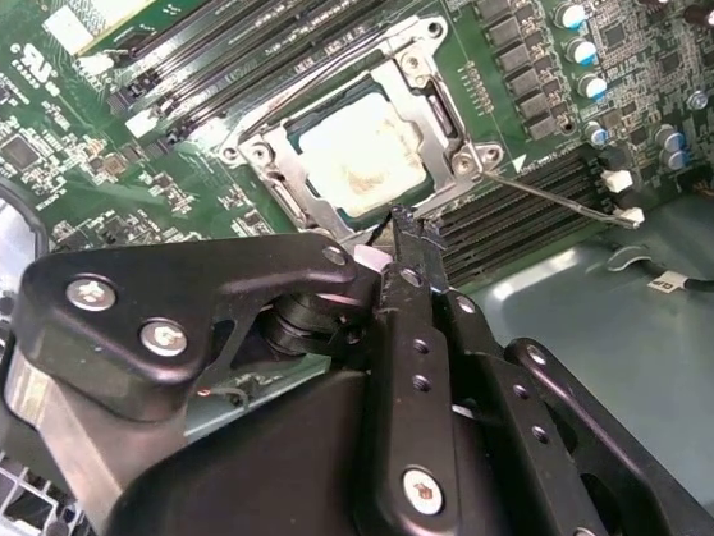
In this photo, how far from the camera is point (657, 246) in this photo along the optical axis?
21.5 cm

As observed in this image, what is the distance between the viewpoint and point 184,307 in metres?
0.077

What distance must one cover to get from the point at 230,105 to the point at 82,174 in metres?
0.073

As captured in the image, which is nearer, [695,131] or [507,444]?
[507,444]

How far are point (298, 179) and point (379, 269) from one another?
3.82 inches

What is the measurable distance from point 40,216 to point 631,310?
10.04 inches

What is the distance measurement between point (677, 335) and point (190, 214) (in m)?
0.203

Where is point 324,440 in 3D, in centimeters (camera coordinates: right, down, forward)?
(-0.5, 2.4, 7.1)

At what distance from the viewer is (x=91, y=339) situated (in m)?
0.065

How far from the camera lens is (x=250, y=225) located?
23.0cm

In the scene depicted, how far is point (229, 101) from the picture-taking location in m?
0.197

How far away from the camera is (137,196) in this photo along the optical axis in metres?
0.222

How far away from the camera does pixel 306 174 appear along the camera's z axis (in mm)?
209

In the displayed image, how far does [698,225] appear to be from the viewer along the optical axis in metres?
0.210

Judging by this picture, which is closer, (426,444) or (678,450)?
(426,444)

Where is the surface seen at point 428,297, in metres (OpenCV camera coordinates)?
(0.016, 0.007, 0.117)

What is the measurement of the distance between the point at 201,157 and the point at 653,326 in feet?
0.631

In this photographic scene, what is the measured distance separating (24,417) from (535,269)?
8.63 inches

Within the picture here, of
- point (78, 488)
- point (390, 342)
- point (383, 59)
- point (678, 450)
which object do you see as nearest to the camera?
point (78, 488)

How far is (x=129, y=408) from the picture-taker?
67 mm

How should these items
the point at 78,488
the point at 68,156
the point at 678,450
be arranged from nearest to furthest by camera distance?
1. the point at 78,488
2. the point at 678,450
3. the point at 68,156

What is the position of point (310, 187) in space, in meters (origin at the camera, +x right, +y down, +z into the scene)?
(-0.019, -0.033, 0.212)
